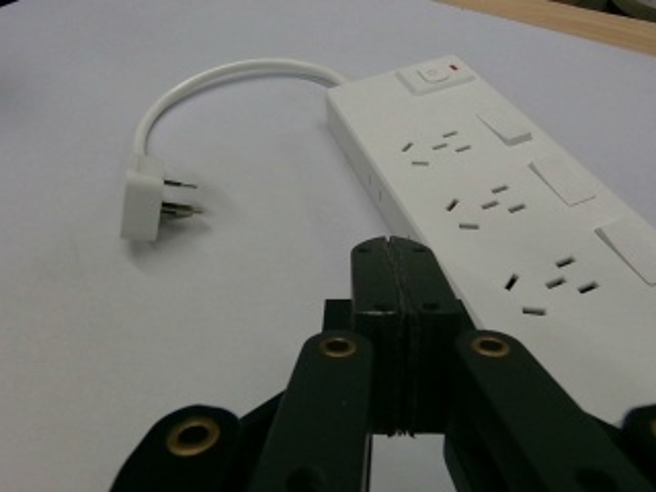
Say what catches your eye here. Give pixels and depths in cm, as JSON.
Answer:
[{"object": "rocker switch", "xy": [435, 72], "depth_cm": 25.3}]

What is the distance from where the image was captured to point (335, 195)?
0.238m

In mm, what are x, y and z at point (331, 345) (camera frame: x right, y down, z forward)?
(1, 16, 74)

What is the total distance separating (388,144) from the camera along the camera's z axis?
22.1 cm

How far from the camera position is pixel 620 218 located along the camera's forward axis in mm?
175

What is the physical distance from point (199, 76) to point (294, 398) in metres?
0.306

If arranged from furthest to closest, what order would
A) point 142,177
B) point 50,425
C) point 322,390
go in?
point 142,177 > point 50,425 > point 322,390

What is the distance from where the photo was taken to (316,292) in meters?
0.200

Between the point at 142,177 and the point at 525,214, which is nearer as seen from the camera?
the point at 525,214

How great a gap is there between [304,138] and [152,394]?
0.543 feet

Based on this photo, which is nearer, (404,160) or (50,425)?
(50,425)

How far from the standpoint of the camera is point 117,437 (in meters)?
0.168

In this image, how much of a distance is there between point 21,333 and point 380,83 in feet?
0.723

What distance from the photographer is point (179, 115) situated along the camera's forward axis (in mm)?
304

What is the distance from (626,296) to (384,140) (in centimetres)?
12.7

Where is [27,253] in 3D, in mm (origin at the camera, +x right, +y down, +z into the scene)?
(-155, 4, 237)

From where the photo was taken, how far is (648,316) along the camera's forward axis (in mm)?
147

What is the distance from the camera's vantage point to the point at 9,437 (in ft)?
0.570
